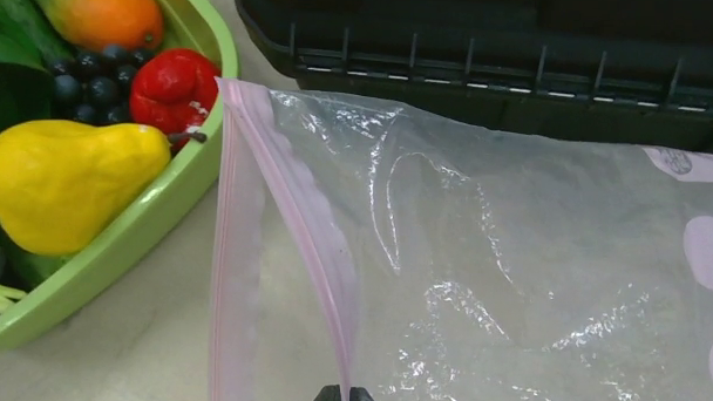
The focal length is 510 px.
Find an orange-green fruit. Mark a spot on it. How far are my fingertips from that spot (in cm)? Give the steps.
Where the fingertips would meet: at (345, 395), depth ≈ 14.6 cm
Orange-green fruit: at (104, 14), depth ≈ 32.2 cm
Forward = object depth − fingertip depth = 32.2 − 14.6 = 17.6 cm
Right of the fingertips ≈ -15.7 cm
Down from the fingertips ≈ -19.9 cm
Distance = √(forward² + right² + down²) = √(17.6² + (-15.7)² + (-19.9)²) = 30.9 cm
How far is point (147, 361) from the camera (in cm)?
32.7
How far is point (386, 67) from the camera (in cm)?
23.2
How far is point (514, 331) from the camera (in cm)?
29.7
